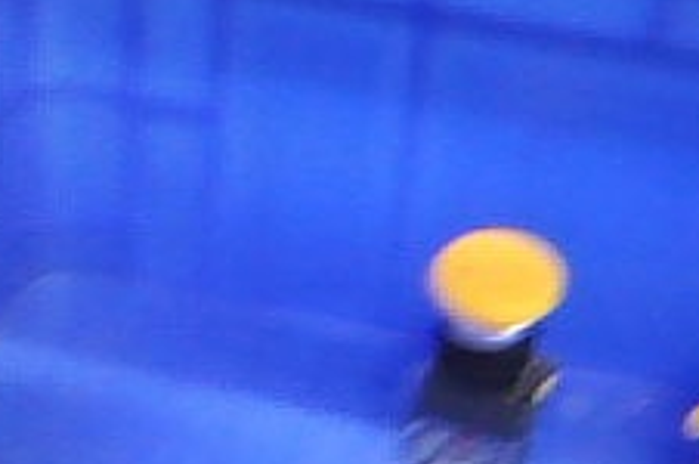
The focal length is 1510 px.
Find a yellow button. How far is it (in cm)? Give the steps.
Location: (499, 279)
Opposite edges: (438, 254), (559, 302)
Size in the image = √((559 − 438)² + (302 − 254)²) = 130 px
True size ≈ 3.7 cm
Distance = focal length × true size ÷ size in the image = 1510 × 3.7 ÷ 130 = 43.0 cm
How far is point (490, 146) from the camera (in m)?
0.462
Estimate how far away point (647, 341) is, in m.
0.492
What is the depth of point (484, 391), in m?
0.440
